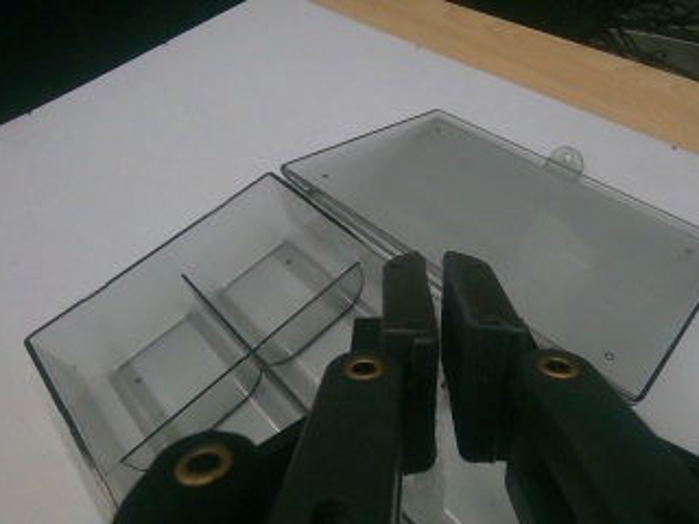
**Question:** The spot at pixel column 405, row 195 vs the spot at pixel column 42, row 474: is the first one nearer the camera? Write 1 for yes and 0 for no.
**Answer:** 0

**Question:** Camera distance of the spot at pixel column 486, row 332, in inches?
**Answer:** 2.8 inches

**Question:** Guess how far the spot at pixel column 531, row 302 is from the lens. Answer in inches.
**Answer:** 8.3 inches

**Question:** Between the spot at pixel column 673, row 258 and the spot at pixel column 625, row 46, which is nearer the lens?
**Answer:** The spot at pixel column 673, row 258

